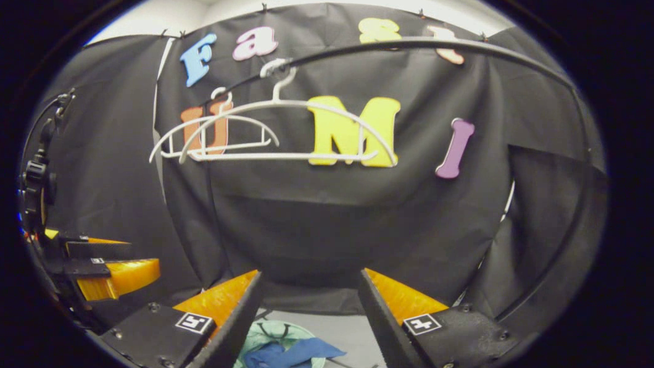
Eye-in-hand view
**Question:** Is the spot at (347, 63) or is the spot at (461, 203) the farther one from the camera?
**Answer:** That's the spot at (461, 203).

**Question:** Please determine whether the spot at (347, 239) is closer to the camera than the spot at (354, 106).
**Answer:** no

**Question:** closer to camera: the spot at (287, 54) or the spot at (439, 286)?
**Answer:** It looks like the spot at (287, 54) is nearer.

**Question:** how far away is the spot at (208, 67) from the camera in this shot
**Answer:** Maybe 60.8 cm.

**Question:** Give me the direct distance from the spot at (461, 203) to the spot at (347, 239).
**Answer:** roughly 55.1 cm

